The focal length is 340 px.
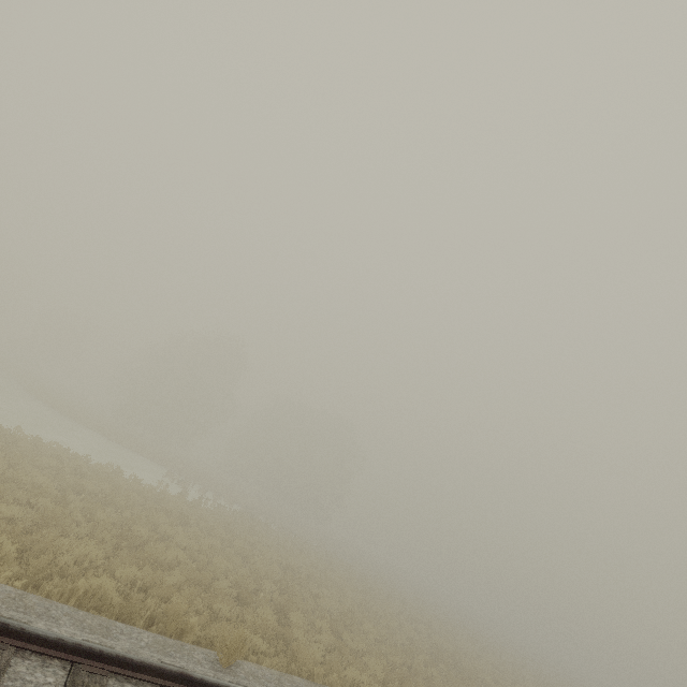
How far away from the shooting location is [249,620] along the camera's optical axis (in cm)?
896

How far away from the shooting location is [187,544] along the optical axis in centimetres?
1297

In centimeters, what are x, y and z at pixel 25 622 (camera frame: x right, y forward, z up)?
(-432, 466, -378)

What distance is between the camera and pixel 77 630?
5.37 meters

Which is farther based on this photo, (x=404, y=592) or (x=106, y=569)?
(x=404, y=592)

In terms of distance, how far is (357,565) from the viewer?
33.9 meters

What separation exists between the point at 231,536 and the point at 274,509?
32868mm

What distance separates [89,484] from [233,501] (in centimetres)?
2129

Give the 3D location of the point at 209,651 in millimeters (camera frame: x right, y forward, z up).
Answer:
(-2675, 6875, -6155)

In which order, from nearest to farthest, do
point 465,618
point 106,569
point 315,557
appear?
1. point 106,569
2. point 315,557
3. point 465,618

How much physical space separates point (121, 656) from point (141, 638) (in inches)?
64.0

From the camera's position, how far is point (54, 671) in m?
4.24

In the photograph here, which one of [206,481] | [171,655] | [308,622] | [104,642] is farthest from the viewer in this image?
[206,481]

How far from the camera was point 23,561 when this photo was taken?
6703 millimetres

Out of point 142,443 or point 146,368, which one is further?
point 146,368

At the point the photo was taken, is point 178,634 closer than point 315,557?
Yes

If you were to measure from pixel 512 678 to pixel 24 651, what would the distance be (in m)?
26.1
